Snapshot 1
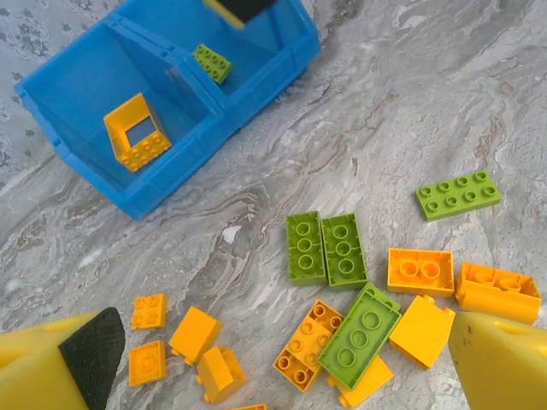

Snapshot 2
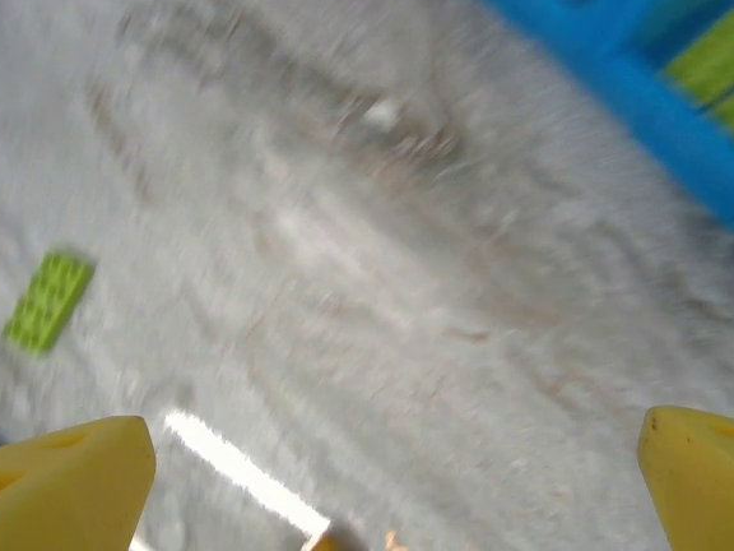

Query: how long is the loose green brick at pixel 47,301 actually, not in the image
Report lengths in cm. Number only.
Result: 6.8
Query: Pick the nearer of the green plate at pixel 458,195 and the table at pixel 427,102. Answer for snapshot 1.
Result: green plate
